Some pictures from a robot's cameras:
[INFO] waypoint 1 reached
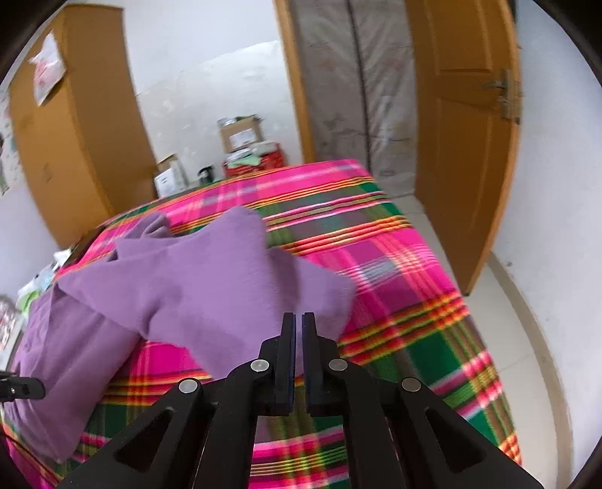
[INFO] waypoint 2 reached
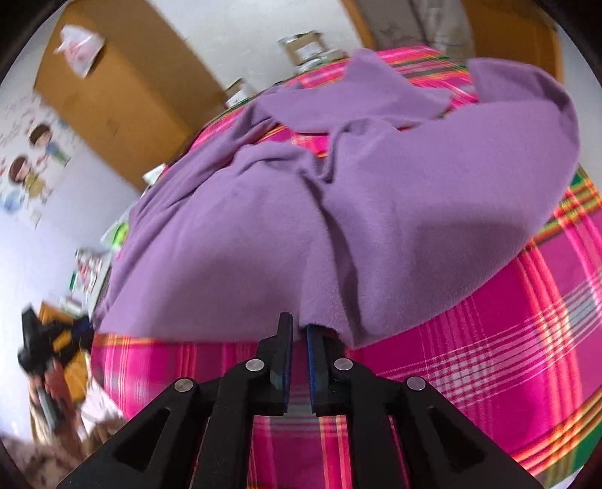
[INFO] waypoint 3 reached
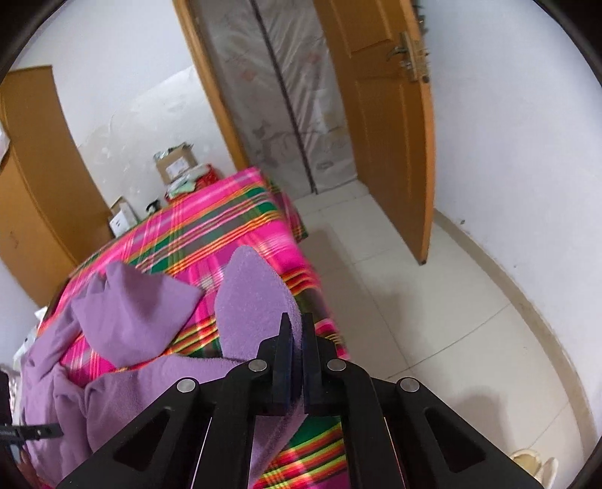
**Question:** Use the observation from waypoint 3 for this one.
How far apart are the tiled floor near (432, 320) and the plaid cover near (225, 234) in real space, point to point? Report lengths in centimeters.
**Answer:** 90.1

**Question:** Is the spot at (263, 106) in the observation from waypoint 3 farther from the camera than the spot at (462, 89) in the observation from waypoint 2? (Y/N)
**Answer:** Y

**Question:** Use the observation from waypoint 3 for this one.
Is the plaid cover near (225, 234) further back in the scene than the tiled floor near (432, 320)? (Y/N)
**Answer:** N

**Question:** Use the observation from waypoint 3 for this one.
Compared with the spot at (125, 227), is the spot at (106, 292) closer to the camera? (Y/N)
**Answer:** Y

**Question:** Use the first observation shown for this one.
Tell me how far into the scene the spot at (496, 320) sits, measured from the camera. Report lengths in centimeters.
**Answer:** 77.5

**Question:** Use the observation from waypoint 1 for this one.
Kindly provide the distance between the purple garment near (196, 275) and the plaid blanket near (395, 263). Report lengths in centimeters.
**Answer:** 18.6

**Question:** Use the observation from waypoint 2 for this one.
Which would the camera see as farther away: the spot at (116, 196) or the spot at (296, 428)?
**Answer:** spot at (116, 196)

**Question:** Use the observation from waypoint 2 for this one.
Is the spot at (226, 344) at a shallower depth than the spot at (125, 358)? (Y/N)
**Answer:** Y

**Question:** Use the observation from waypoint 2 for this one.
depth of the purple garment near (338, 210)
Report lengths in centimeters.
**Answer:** 14.1

